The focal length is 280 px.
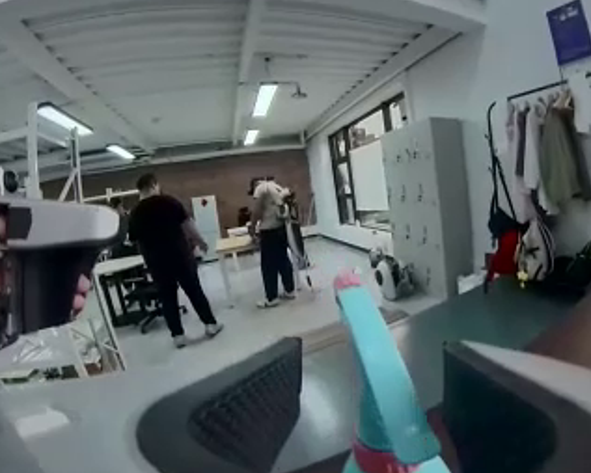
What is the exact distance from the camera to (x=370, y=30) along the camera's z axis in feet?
7.587

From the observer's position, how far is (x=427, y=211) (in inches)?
96.52

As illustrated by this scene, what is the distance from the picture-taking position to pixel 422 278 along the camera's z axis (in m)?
2.754

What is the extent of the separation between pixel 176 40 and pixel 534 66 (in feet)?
10.078

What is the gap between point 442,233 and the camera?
233.7 centimetres

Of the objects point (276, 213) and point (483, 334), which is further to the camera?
point (276, 213)

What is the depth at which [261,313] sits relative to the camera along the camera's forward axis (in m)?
3.246

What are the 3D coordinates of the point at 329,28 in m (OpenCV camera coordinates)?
(0.228, -1.976, 2.276)

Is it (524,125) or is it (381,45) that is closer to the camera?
(524,125)

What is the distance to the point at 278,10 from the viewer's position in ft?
6.410

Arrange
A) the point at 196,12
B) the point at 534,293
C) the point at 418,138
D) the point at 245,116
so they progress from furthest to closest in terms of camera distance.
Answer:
the point at 245,116, the point at 418,138, the point at 196,12, the point at 534,293

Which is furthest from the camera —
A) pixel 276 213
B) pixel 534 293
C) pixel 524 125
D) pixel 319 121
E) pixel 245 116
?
pixel 319 121

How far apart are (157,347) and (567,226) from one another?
3.772m

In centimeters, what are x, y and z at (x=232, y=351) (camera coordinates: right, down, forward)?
(-58.5, 101.6, 253.2)

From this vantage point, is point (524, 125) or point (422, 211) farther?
point (422, 211)

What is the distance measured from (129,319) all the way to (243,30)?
137.73 inches

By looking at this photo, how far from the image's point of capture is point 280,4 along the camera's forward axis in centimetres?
187.4

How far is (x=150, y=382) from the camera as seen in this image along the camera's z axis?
2.017m

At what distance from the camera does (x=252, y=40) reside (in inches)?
84.17

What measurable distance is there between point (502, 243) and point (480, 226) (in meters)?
0.620

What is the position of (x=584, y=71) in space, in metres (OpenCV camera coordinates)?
(1.824, -1.065, 1.018)

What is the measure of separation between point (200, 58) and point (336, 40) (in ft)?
4.716

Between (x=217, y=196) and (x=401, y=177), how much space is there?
3.957 meters
